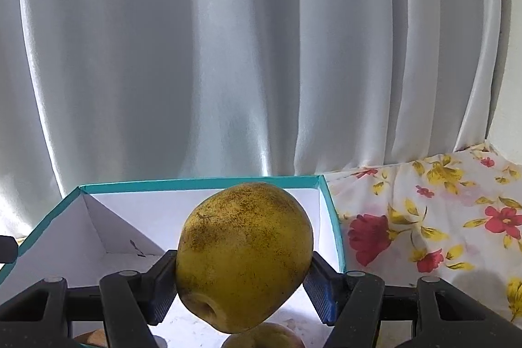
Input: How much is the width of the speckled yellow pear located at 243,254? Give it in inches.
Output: 2.2 in
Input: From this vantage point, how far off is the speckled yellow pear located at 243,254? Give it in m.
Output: 0.106 m
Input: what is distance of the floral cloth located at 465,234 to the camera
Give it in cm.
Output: 35.5 cm
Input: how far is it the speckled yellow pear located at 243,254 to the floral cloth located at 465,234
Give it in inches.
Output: 14.9 in
